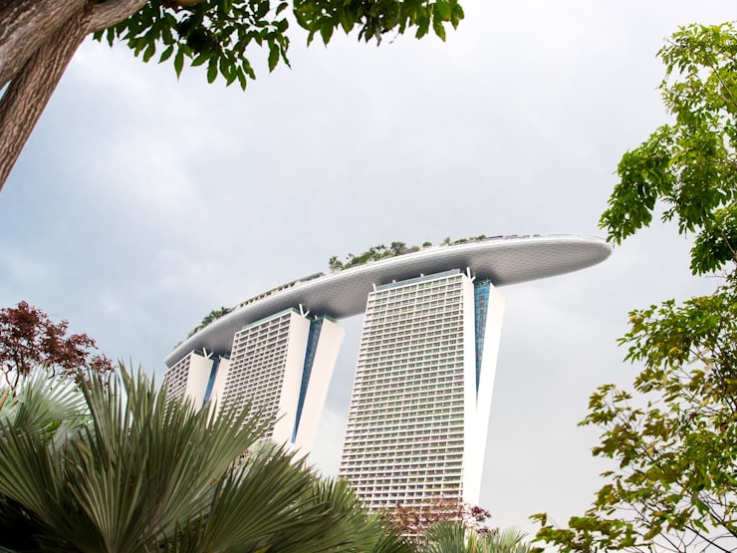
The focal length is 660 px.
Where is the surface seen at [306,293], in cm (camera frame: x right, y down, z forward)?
(-543, 151, 5834)

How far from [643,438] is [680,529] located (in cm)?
47

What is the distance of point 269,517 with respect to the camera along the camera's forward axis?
2.28 meters

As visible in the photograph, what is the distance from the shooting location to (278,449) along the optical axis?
2.57m

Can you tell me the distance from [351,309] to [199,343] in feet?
66.6

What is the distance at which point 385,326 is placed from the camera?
55.9 metres

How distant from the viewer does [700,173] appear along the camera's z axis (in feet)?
15.9

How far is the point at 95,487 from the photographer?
1.98 m

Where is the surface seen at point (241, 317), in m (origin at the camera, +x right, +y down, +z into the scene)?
(-12.43, 4.04, 65.56)

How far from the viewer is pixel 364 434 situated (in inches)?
2170

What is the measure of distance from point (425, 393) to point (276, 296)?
55.1ft

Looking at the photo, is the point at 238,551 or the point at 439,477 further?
the point at 439,477

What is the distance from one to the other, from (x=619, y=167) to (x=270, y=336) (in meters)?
58.3

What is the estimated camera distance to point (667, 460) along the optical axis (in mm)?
2918

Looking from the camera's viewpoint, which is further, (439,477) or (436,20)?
(439,477)

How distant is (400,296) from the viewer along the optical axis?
2150 inches

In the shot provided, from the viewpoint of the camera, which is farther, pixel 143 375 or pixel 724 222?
pixel 724 222

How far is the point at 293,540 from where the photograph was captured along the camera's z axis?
7.58 feet

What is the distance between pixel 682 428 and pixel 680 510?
1.48 ft

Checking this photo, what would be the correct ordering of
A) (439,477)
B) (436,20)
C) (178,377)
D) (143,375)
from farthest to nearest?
(178,377) > (439,477) > (436,20) > (143,375)

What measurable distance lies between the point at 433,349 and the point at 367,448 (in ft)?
33.3

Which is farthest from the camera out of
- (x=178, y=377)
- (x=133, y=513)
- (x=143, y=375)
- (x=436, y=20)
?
(x=178, y=377)

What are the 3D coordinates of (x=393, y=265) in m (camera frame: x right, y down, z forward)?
(2.12, -0.89, 53.76)
